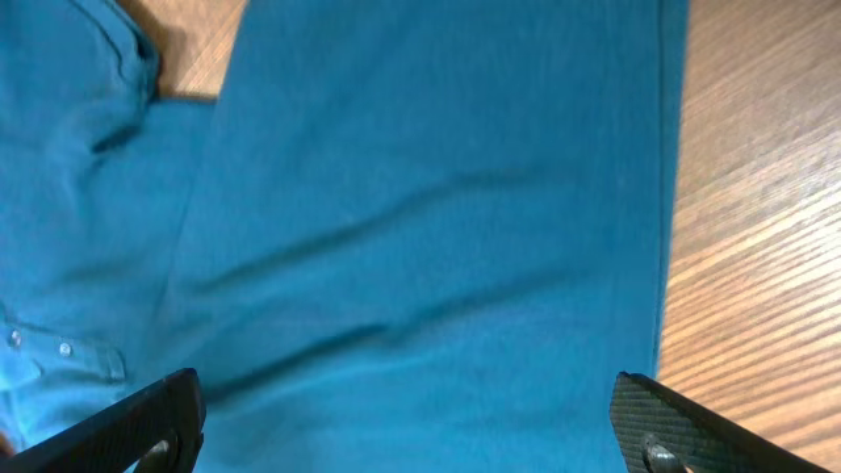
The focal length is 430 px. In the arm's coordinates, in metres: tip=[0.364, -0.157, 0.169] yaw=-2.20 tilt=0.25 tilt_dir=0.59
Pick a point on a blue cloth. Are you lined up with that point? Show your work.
Blue cloth: at (389, 255)
Spot straight below the gripper: (486, 196)
Gap right in the image ≈ -0.063 m
Gap up in the image ≈ -0.046 m
Image right, in the arm's axes = (cos(yaw), sin(yaw)) = (cos(-2.20), sin(-2.20)) = (-0.589, -0.808)
Image up, in the arm's axes = (-sin(yaw), cos(yaw)) = (0.808, -0.589)
Move = gap right * image right + gap up * image up = -0.063 * (-0.589, -0.808) + (-0.046) * (0.808, -0.589) = (0.000, 0.078) m
New position = tip + move = (0.364, -0.157) + (0.000, 0.078) = (0.364, -0.079) m
Distance to move = sqrt(0.000^2 + 0.078^2) = 0.078 m
Lined up (within 0.02 m)? 0.078 >= 0.02, so no
